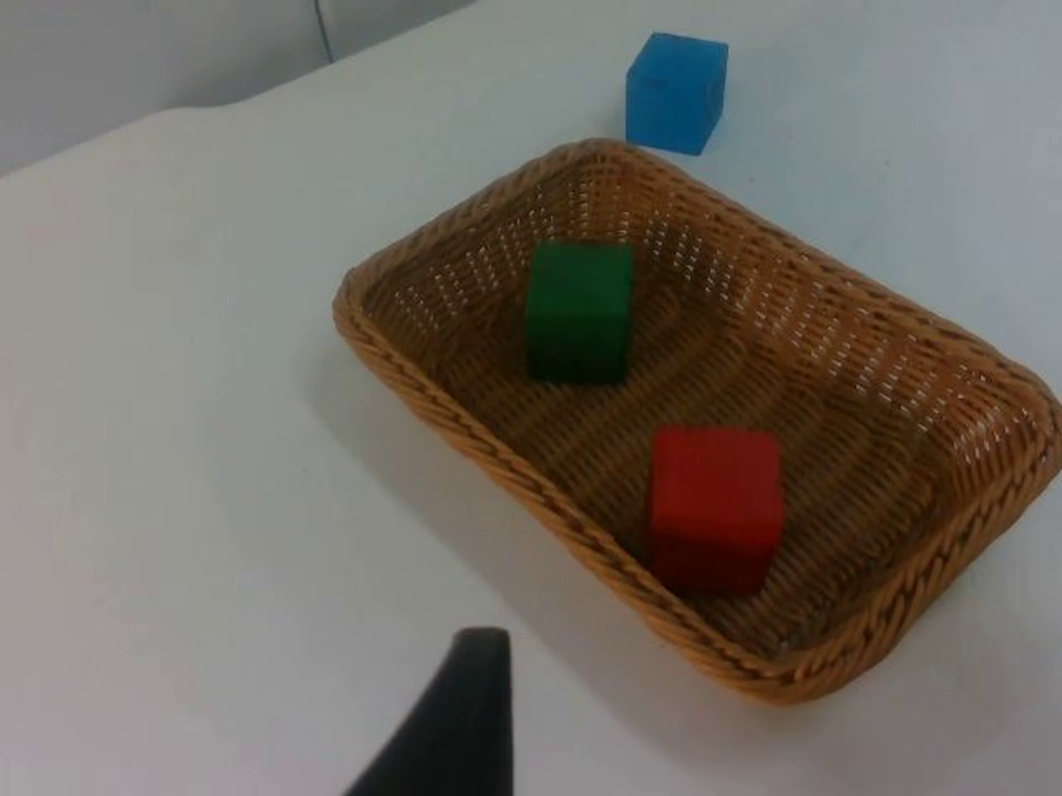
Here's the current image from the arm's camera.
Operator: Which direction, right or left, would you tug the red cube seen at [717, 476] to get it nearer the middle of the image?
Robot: Left
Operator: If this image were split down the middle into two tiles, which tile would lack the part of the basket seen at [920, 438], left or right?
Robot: Left
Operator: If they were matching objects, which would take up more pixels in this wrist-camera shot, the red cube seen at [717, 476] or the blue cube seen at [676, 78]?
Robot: The red cube
